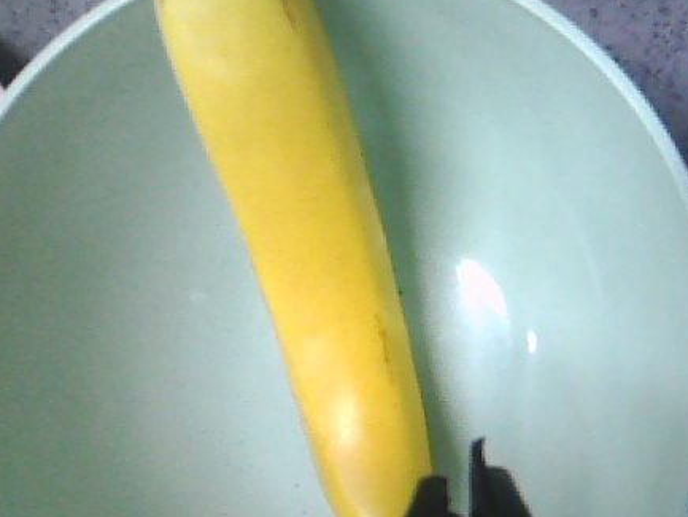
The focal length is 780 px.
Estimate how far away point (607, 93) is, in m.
0.186
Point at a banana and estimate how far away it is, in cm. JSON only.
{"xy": [245, 43], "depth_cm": 17.8}
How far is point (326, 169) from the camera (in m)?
0.201
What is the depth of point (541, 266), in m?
0.260
